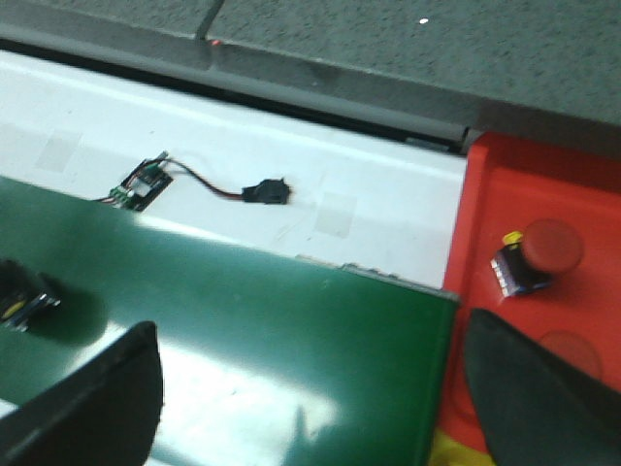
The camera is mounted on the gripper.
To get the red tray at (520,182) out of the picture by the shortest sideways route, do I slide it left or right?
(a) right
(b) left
a
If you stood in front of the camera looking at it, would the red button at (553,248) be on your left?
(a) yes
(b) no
a
